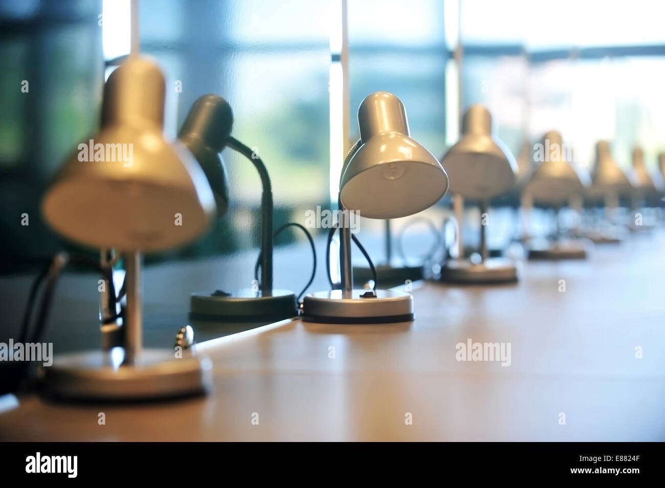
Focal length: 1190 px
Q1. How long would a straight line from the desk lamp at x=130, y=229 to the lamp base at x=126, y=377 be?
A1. roughly 14.6 cm

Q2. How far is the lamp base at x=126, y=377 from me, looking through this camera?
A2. roughly 108.3 cm

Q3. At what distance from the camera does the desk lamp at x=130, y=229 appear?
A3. roughly 102.8 cm

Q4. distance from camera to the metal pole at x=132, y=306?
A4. roughly 110.3 cm

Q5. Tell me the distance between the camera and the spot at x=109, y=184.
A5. roughly 98.6 cm

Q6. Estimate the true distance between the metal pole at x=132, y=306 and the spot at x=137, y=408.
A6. roughly 9.3 cm

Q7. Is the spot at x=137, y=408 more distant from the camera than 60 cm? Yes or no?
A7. yes

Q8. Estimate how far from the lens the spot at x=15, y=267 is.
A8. roughly 117.0 cm

